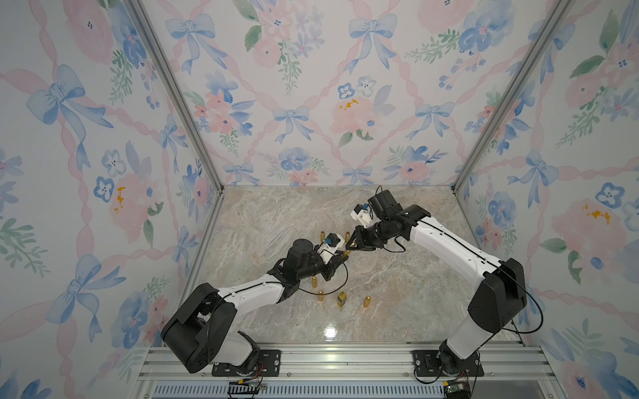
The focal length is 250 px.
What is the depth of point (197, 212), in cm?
109.2
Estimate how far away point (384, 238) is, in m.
0.703
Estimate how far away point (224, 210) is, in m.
1.149
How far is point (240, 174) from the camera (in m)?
1.218
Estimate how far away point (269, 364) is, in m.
0.752
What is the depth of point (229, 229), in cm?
107.8
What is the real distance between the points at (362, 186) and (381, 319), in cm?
64.7
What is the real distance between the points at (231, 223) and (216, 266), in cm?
20.6
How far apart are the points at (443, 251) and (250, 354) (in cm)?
54.3
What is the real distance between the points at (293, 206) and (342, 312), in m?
0.521
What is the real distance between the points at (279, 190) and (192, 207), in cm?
38.7
